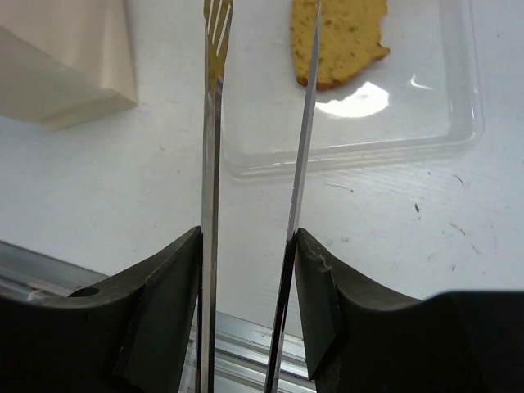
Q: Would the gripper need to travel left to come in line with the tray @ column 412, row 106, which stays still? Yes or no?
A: no
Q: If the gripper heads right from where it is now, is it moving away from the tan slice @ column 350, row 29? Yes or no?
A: no
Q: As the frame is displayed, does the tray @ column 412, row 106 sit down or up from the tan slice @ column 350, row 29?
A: down
